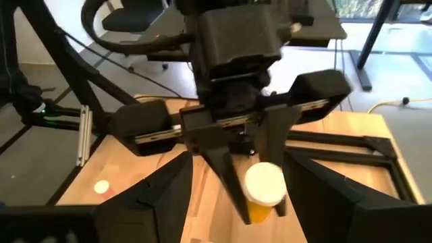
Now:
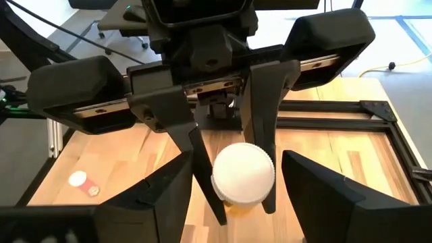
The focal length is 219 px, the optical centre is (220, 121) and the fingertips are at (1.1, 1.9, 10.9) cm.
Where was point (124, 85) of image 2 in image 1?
[172, 119]
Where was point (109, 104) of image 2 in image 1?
[160, 133]
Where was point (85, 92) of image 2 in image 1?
[151, 126]
